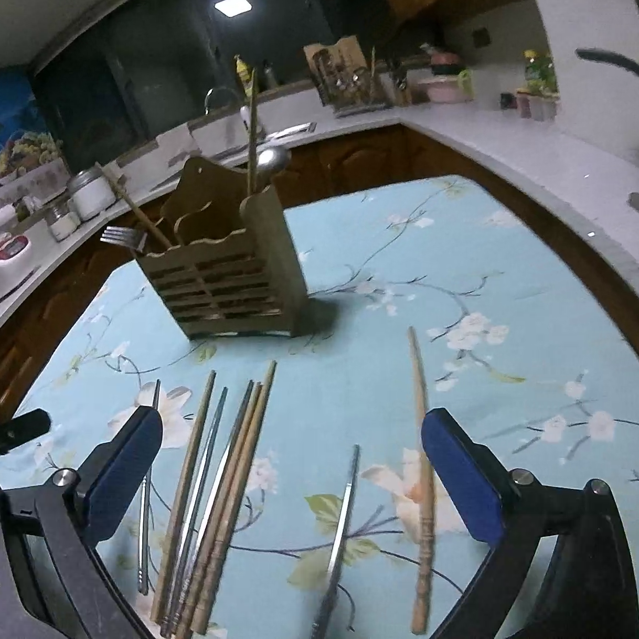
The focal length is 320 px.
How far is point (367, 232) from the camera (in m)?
0.430
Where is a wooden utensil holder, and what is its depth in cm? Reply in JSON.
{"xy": [241, 282], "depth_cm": 28.9}
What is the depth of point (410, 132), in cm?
94.6
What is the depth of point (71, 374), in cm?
40.0
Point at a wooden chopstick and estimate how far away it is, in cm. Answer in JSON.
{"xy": [427, 479], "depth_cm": 16.8}
